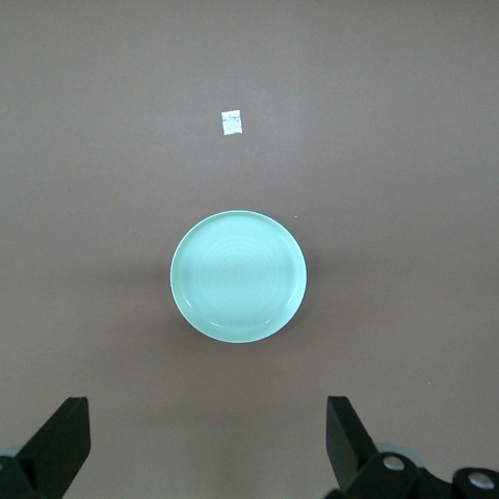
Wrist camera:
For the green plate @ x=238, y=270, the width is 18.4 cm.
